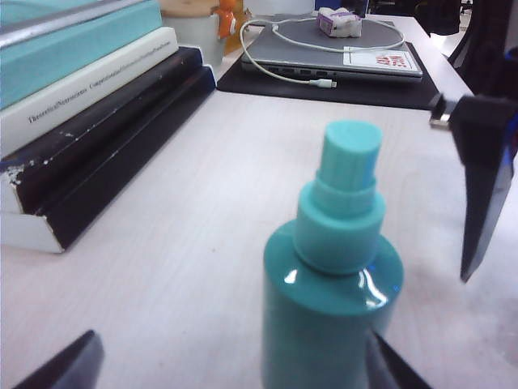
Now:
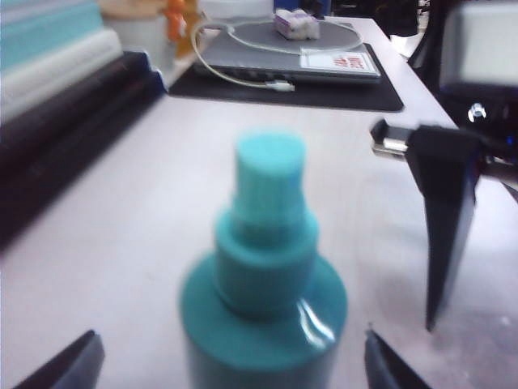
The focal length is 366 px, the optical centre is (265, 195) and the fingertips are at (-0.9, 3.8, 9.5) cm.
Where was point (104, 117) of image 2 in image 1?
[164, 107]
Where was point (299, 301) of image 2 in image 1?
[361, 269]
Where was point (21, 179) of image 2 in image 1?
[100, 160]
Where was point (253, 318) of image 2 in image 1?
[329, 276]
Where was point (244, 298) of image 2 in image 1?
[322, 258]
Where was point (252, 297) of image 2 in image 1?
[328, 254]
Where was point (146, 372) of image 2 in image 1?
[216, 330]
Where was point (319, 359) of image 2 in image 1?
[378, 314]
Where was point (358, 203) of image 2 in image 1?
[400, 194]
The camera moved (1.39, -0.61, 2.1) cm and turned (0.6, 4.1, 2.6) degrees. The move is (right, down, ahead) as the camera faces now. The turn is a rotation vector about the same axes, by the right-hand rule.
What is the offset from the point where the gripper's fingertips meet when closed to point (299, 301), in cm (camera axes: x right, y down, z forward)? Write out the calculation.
In image 1: (361, 269)
Lens distortion: small
With the camera's turn undone = (361, 269) rotated by (-0.6, -4.1, -2.6) degrees = (337, 268)
Disparity in x = 337 − 299 = 38 px
Pixels from centre = 337 − 265 = 72 px
Depth = (focal length × move right − pixels from centre × move ahead) ÷ disparity = (366 × 1.39 − 72 × 2.1) ÷ 38 = (508.74 − 151.2) ÷ 38 = 357.54 ÷ 38 = 9.4 cm
Right of the camera = (x − centre x) × depth ÷ focal length = (299 − 265) × 9.4 ÷ 366 = 0.9 cm
Down from the camera = (y − centre y) × depth ÷ focal length = (301 − 195) × 9.4 ÷ 366 = 2.7 cm
Offset = (right, down, depth) − fingertips = (0.9, 2.7, 9.4) − (-0.9, 3.8, 9.5) = (1.8, -1.1, -0.1) cm
Would the fingertips close on that exact spot? maybe
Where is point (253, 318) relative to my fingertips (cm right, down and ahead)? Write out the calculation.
In image 1: (329, 276)
Lens distortion: small
With the camera's turn undone = (329, 276) rotated by (-0.6, -4.1, -2.6) degrees = (306, 277)
Disparity in x = 306 − 253 = 53 px
Pixels from centre = 306 − 265 = 41 px
Depth = (focal length × move right − pixels from centre × move ahead) ÷ disparity = (366 × 1.39 − 41 × 2.1) ÷ 53 = (508.74 − 86.1) ÷ 53 = 422.64 ÷ 53 = 8.0 cm
Right of the camera = (x − centre x) × depth ÷ focal length = (253 − 265) × 8.0 ÷ 366 = -0.3 cm
Down from the camera = (y − centre y) × depth ÷ focal length = (318 − 195) × 8.0 ÷ 366 = 2.7 cm
Offset = (right, down, depth) − fingertips = (-0.3, 2.7, 8.0) − (-0.9, 3.8, 9.5) = (0.6, -1.1, -1.5) cm
Would the fingertips close on that exact spot? maybe
